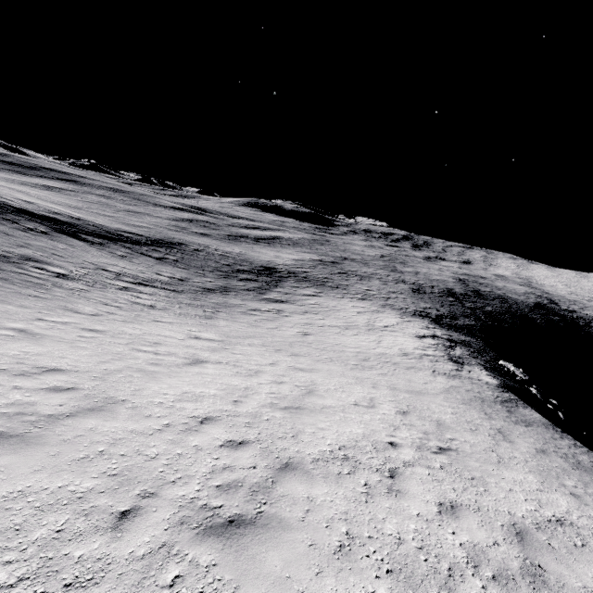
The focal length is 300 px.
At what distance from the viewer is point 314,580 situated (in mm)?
3529

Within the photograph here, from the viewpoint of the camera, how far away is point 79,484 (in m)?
4.16

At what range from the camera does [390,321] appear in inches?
1079

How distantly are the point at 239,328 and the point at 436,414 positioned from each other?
1140 centimetres

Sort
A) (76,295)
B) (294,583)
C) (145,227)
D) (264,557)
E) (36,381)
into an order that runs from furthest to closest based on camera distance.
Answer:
(145,227)
(76,295)
(36,381)
(264,557)
(294,583)

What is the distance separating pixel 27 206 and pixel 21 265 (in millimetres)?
20039

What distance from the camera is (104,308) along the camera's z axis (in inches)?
582

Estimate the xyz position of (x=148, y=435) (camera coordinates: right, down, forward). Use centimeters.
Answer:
(-281, 265, 563)

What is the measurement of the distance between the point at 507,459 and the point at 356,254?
6782cm

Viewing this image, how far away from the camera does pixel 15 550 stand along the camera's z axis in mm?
3115

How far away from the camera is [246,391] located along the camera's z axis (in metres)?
8.88

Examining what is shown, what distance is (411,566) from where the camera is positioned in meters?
4.02

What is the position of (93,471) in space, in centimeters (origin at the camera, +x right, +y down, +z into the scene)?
(-306, 263, 446)

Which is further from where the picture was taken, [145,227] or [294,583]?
[145,227]

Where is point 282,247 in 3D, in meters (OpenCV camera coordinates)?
(-3.08, -10.45, 63.69)

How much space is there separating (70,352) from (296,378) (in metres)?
7.12

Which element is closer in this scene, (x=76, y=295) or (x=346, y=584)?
(x=346, y=584)

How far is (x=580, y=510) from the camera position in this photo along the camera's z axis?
6.19m

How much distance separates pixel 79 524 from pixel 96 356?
6347 mm

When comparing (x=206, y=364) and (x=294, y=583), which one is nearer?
(x=294, y=583)

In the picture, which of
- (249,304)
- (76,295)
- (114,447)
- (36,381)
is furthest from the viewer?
(249,304)

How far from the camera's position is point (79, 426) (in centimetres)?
546

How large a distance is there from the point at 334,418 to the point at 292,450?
91.5 inches
